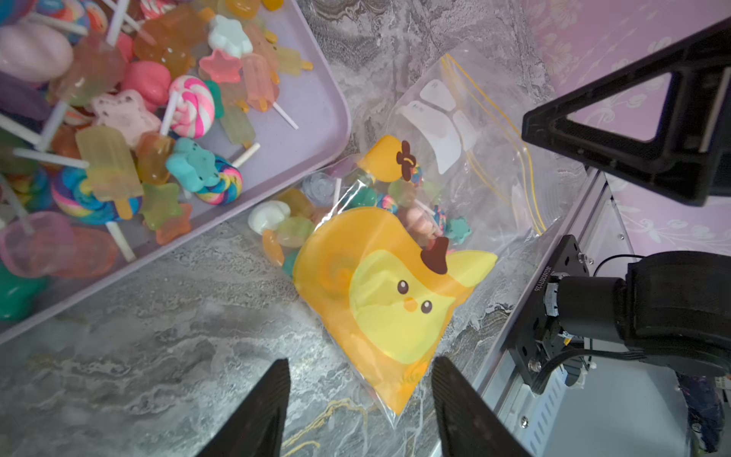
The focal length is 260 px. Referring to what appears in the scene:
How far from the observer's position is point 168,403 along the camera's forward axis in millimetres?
126

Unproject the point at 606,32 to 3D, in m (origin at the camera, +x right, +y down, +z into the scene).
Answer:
(0.371, -0.274, 0.389)

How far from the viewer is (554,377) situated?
0.982 ft

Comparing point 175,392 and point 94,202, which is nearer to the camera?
point 94,202

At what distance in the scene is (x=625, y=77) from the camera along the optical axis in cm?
11.4

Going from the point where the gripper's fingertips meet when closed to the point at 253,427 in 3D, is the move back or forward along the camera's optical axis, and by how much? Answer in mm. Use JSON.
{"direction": "back", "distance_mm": 30}

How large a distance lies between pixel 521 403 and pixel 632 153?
0.822 feet

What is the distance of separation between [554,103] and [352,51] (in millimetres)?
152

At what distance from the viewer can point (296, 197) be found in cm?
15.8

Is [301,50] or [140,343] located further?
[301,50]

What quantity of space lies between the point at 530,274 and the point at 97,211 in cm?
37.4

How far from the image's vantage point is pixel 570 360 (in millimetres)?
311

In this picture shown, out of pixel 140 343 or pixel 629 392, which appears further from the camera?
pixel 629 392

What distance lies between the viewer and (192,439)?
5.08 inches

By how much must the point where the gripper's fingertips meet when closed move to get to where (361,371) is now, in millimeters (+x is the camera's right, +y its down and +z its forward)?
(-1, 34, 62)

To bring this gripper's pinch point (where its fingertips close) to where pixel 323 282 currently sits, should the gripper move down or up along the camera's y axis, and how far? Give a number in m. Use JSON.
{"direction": "up", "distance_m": 0.022}

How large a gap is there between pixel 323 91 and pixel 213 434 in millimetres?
207

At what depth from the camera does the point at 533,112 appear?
0.479 ft

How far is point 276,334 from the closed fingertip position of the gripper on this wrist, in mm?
80

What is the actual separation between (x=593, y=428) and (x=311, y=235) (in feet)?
1.488

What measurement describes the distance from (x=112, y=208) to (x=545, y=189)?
42.8 cm

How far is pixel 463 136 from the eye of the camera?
0.626 ft

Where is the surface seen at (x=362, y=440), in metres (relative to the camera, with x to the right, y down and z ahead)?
(0.000, 0.137, 0.174)

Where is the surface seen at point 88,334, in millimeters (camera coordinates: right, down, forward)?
(-123, 46, 115)

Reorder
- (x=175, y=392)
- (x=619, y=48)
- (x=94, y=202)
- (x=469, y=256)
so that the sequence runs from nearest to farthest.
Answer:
(x=94, y=202) < (x=175, y=392) < (x=469, y=256) < (x=619, y=48)

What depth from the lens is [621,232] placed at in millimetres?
481

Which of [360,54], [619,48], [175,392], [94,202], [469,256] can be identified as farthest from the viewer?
[619,48]
